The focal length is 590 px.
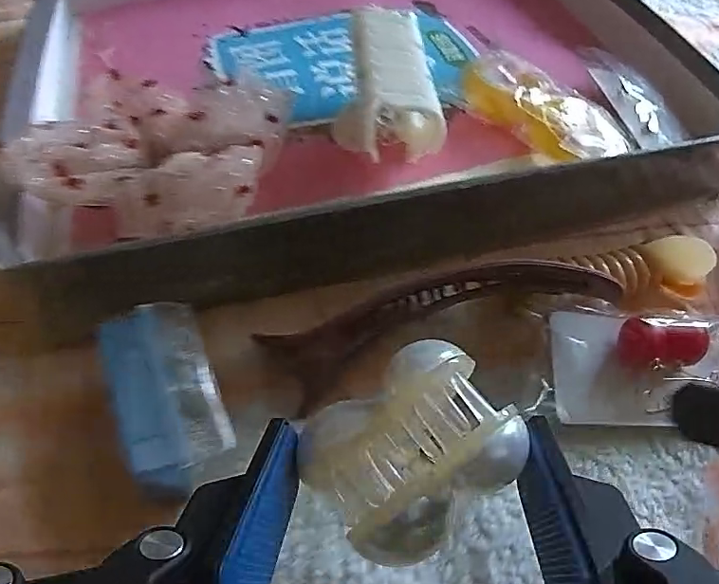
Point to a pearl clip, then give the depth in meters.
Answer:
(415, 449), 0.102 meters

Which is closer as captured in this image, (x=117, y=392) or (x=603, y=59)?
(x=117, y=392)

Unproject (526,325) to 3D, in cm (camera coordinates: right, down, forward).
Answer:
(5.6, 1.1, 19.1)

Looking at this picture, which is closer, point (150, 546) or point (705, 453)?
point (150, 546)

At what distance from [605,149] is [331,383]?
14.4 cm

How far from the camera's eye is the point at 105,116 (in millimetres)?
192

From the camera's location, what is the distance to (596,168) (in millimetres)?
178

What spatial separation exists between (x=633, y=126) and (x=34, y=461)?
26.0 centimetres

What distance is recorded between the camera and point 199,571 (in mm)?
75

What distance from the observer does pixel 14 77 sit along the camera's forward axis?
183 mm

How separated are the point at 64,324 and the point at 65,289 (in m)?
0.017

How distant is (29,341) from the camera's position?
0.536ft

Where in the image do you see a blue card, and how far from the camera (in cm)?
(302,65), 24.7 cm

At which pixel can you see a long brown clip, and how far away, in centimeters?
(406, 307), 16.4 centimeters

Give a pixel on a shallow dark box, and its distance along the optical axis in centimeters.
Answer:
[387, 236], 17.2 centimeters

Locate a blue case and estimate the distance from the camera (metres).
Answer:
[164,397], 0.130 metres

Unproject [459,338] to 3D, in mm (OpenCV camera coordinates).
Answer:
(32, 15, 184)

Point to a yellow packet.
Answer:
(539, 118)

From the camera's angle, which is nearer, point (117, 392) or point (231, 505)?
point (231, 505)

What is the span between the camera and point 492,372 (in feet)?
0.589

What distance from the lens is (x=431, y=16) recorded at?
288mm

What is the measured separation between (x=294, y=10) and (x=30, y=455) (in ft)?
0.805

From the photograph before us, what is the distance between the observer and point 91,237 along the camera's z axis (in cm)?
15.7
